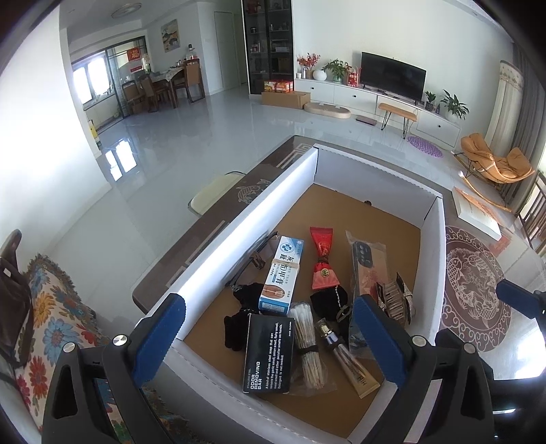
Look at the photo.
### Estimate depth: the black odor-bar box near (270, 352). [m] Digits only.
0.219

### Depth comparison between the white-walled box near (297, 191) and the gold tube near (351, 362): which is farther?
white-walled box

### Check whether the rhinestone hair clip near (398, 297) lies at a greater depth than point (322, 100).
Nope

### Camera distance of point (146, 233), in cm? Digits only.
118.8

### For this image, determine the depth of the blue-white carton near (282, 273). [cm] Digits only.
29.4

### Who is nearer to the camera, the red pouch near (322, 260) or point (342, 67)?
red pouch near (322, 260)

